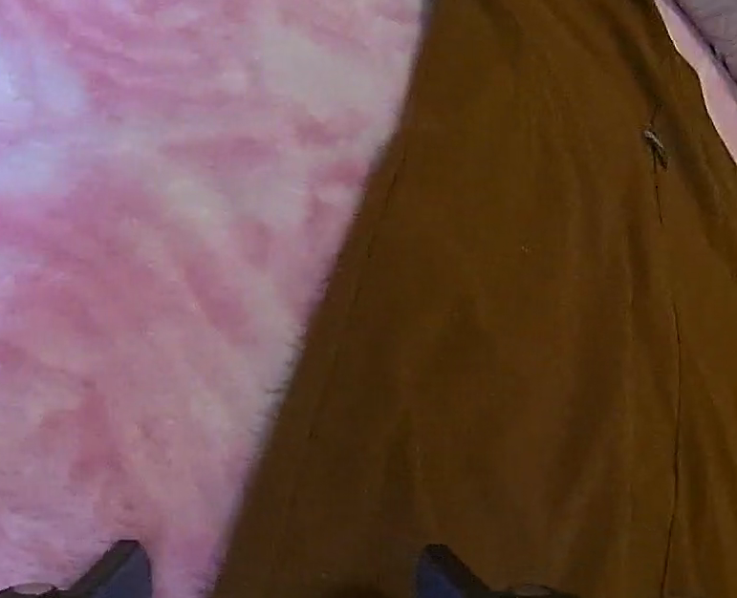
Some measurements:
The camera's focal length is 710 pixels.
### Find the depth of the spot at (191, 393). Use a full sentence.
Relative to the camera, the spot at (191, 393) sits at a depth of 6.5 in.

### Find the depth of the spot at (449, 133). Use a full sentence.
Relative to the camera, the spot at (449, 133) sits at a depth of 10.5 in.

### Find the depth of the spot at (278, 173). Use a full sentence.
Relative to the camera, the spot at (278, 173) sits at a depth of 8.2 in.

